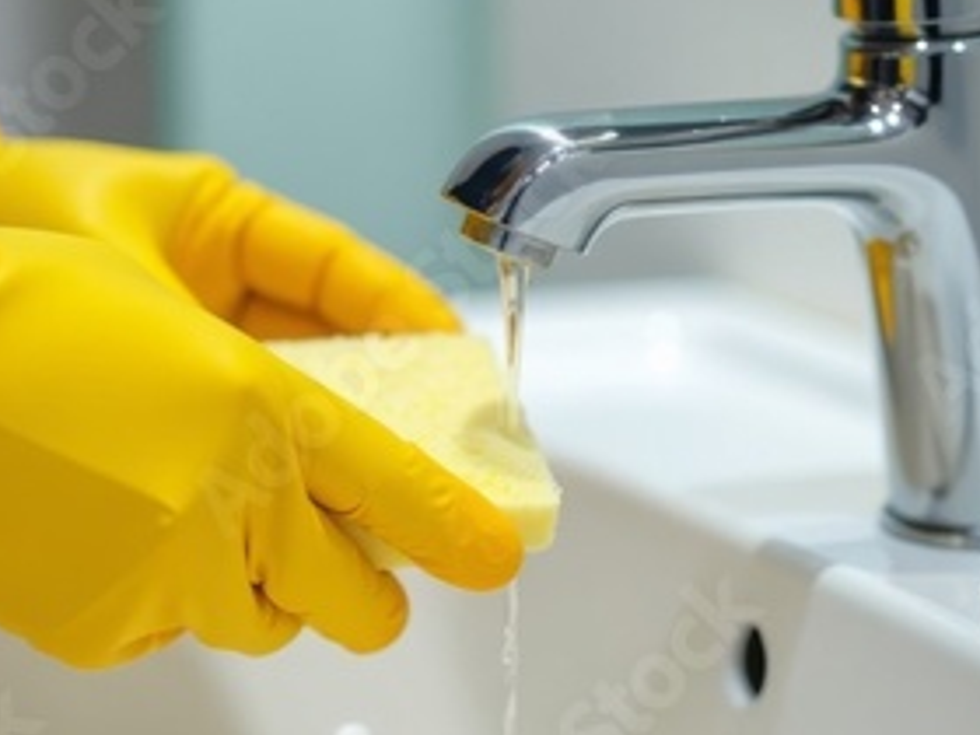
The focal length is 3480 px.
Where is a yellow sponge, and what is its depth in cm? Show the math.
Position in the image: (442, 411)
Opposite edges: (274, 341), (558, 498)
Apparent span = √((558 - 274)² + (498 - 341)²) = 325 px
Actual span ≈ 7.8 cm
Depth = focal length · actual span / apparent span = 3480 · 7.8 / 325 = 83.5 cm
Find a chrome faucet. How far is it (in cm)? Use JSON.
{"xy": [887, 169], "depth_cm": 80.9}
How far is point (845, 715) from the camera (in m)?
0.806
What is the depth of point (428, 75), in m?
1.216
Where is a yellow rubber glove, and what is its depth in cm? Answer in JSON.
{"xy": [36, 183], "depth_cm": 93.6}
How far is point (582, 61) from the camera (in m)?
1.142
